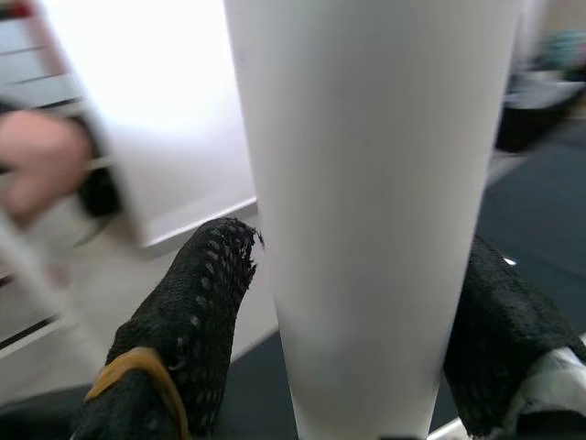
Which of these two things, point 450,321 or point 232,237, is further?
point 232,237

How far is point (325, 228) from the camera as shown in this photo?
53 mm

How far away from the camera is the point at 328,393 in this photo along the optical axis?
6.7 centimetres

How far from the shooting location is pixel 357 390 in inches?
2.56

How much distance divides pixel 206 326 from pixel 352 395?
2.9 centimetres

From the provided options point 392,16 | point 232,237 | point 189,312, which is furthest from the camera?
point 232,237

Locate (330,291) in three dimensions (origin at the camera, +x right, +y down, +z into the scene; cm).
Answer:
(0.5, 1.2, 5.7)

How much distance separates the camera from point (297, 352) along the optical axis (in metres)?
0.068

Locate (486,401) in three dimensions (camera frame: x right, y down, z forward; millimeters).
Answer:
(33, 32, 63)

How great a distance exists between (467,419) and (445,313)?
2.6 cm

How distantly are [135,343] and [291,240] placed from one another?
2.8 centimetres

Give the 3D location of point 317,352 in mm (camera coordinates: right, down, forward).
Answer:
(4, 24, 65)

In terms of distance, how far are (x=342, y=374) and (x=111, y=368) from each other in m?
0.037

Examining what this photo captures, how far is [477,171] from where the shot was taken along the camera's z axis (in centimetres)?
5.1

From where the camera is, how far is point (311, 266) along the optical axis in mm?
56

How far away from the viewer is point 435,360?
70mm

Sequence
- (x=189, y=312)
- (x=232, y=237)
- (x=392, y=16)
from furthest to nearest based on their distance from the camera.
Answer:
(x=232, y=237) → (x=189, y=312) → (x=392, y=16)

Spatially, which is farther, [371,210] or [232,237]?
[232,237]

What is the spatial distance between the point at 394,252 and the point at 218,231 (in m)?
0.047

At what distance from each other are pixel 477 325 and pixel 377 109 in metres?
0.043

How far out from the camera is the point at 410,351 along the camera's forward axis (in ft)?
0.217

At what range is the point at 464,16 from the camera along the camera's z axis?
4.1 centimetres

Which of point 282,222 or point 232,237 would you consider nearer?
point 282,222
